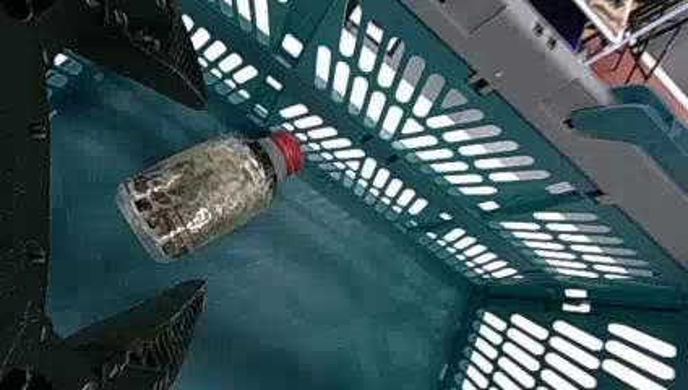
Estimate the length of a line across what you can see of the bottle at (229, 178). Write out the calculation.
True size ≈ 13.1 cm
Endpoints: (135, 230), (297, 141)
Size in pixels = √((297 - 135)² + (230 - 141)²) = 185 px
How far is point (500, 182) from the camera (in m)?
0.221
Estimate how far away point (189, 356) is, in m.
0.274
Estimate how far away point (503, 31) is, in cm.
14.1
